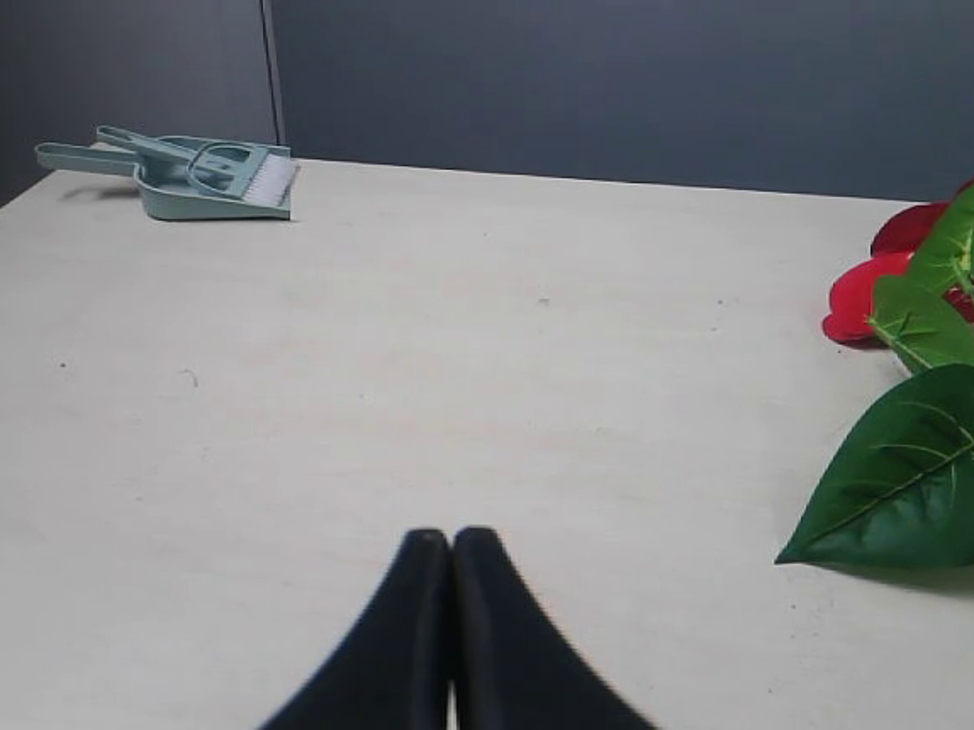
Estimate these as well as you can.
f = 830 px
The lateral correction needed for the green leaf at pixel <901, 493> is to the right.
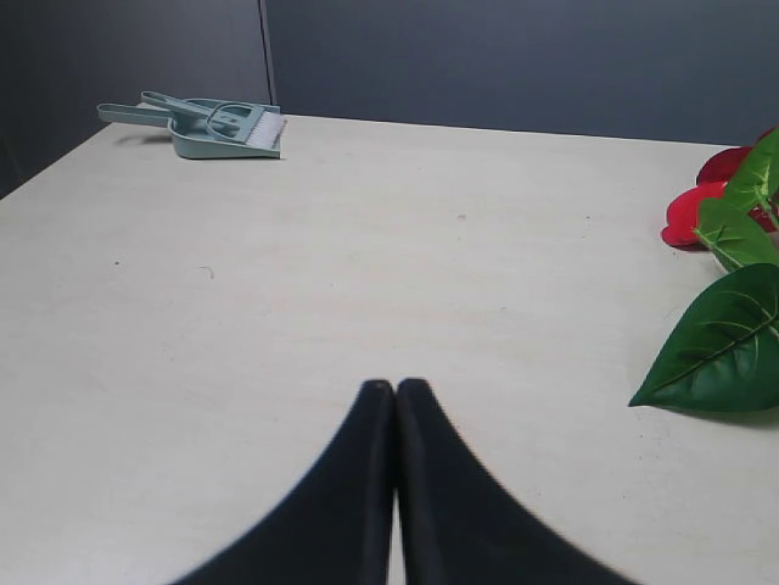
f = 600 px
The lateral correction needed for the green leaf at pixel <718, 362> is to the right.
